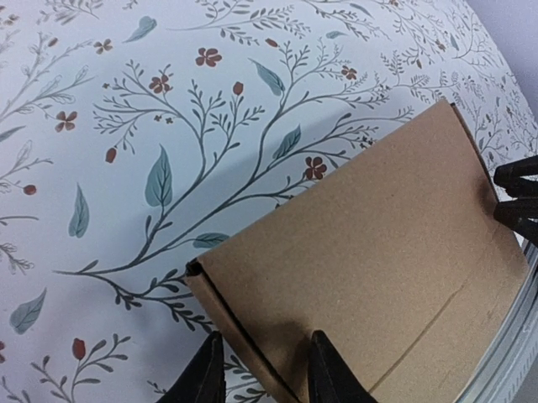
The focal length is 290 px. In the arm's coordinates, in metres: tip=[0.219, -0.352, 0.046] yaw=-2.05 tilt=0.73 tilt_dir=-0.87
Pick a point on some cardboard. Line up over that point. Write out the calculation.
Cardboard: at (391, 258)
Going straight down, the gripper lands at: (267, 345)
Offset right in the image: about 0.054 m
Offset up in the image: about 0.031 m
Image right, in the arm's axes = (cos(yaw), sin(yaw)) = (cos(-2.05), sin(-2.05)) = (-0.461, -0.887)
Image up, in the arm's axes = (-sin(yaw), cos(yaw)) = (0.887, -0.461)
Move = offset right * image right + offset up * image up = 0.054 * (-0.461, -0.887) + 0.031 * (0.887, -0.461) = (0.003, -0.062) m
New position = tip + move = (0.219, -0.352) + (0.003, -0.062) = (0.222, -0.414) m
Distance to move = sqrt(0.003^2 + (-0.062)^2) = 0.062 m
Lined up before the move (within 0.02 m)? 0.062 >= 0.02, so no
